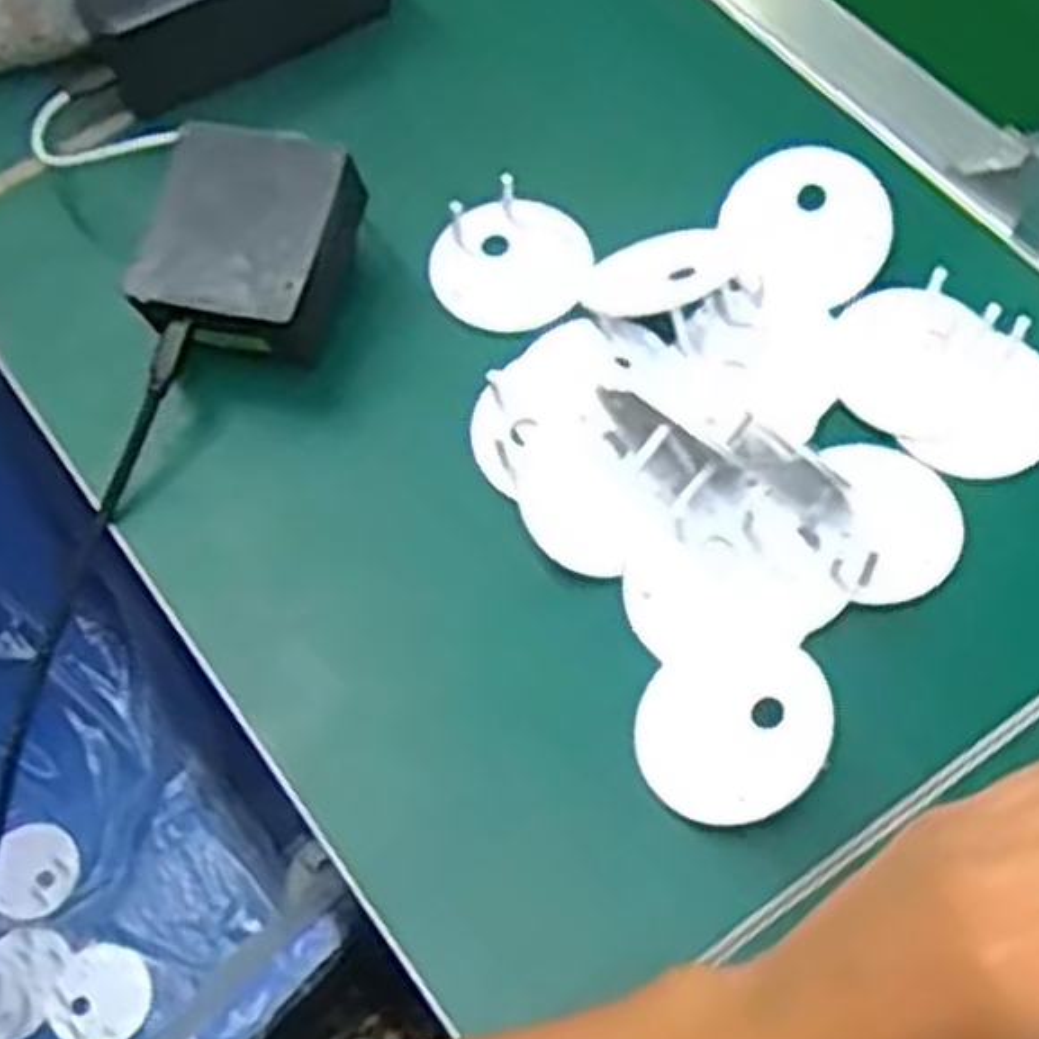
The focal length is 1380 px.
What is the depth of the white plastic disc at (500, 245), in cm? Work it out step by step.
Endpoints: (449, 209), (581, 295)
Actual size ≈ 6.1 cm
Size in the image = √((581 − 449)² + (295 − 209)²) = 158 px
Distance = focal length × actual size / size in the image = 1380 × 6.1 / 158 = 53.3 cm
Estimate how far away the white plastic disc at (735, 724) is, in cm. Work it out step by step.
Endpoints: (633, 735), (835, 735)
Actual size ≈ 6.5 cm
Size in the image = 835 − 633 = 202 px
Distance = focal length × actual size / size in the image = 1380 × 6.5 / 202 = 44.4 cm
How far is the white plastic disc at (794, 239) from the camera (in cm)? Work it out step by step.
Endpoints: (716, 226), (894, 226)
Actual size ≈ 6.8 cm
Size in the image = 894 − 716 = 178 px
Distance = focal length × actual size / size in the image = 1380 × 6.8 / 178 = 52.7 cm
